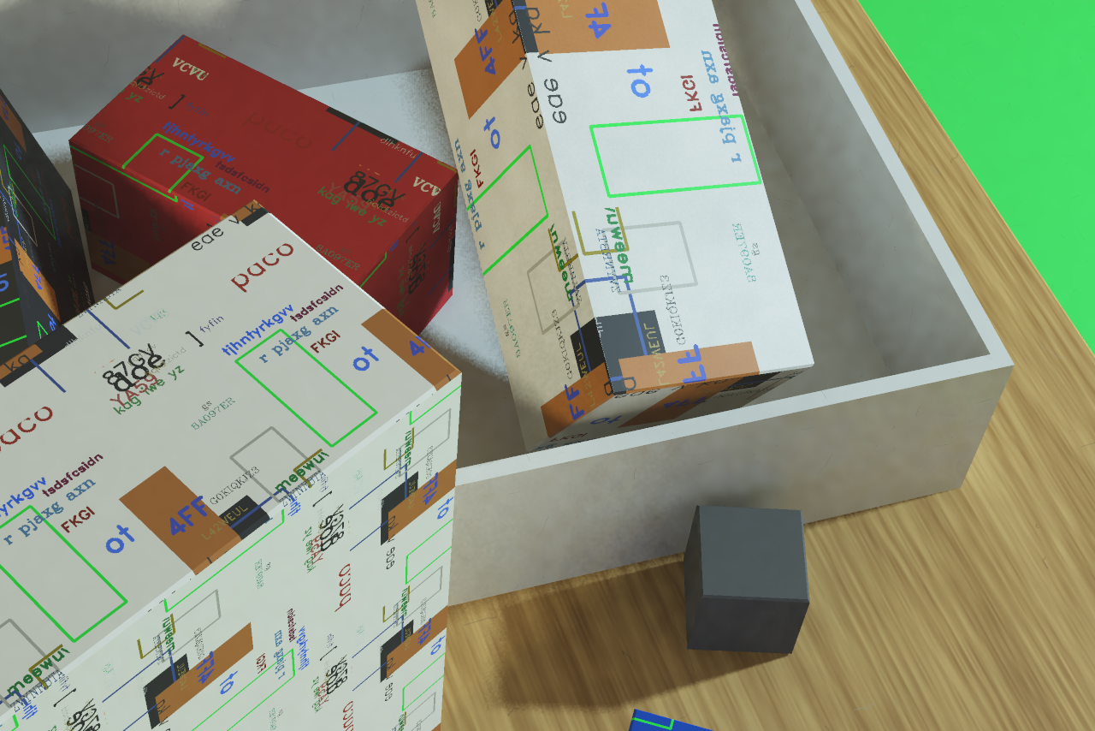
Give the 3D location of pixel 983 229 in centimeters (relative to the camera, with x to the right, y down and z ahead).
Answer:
(17.9, -5.6, 78.7)

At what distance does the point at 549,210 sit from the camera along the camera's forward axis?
0.625 metres

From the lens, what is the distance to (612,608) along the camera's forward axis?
2.184ft

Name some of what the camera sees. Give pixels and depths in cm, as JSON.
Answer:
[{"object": "box", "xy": [272, 154], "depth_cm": 68.2}]

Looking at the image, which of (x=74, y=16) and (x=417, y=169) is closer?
(x=417, y=169)

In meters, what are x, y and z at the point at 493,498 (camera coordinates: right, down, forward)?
(-0.017, 0.043, 0.615)

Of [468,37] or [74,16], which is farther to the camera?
[74,16]

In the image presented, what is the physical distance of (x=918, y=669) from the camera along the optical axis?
660 mm

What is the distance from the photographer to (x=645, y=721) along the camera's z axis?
56.1 cm

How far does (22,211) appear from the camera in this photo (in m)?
0.657

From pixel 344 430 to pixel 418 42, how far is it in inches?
19.18

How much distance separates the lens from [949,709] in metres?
0.651

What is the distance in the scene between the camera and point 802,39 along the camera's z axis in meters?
0.752

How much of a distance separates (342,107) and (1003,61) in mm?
1419

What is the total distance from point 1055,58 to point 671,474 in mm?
1577

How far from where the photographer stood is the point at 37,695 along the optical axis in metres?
0.304

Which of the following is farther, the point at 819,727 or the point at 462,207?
the point at 462,207

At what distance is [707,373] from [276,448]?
0.984 ft
